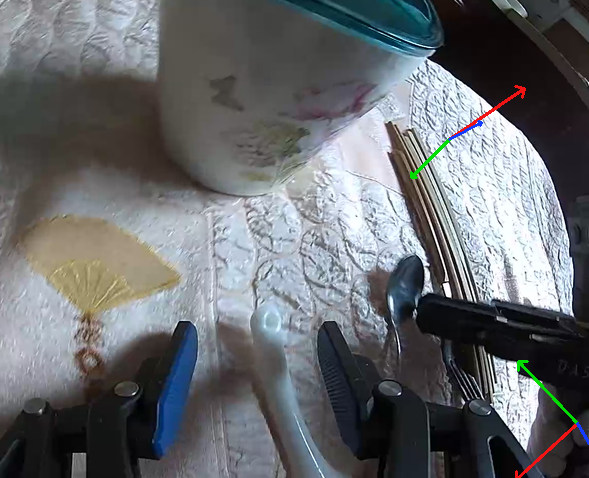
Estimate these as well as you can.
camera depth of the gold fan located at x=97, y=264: 11.4 cm
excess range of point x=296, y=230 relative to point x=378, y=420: 9.9 cm
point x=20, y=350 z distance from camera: 8.3 cm
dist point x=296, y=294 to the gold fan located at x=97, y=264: 9.5 cm
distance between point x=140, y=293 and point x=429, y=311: 14.6 cm
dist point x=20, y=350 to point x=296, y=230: 14.8 cm
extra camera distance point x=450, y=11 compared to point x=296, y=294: 53.7 cm
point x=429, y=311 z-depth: 16.0 cm
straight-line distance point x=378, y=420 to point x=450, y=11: 107.9 cm
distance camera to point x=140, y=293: 12.0 cm
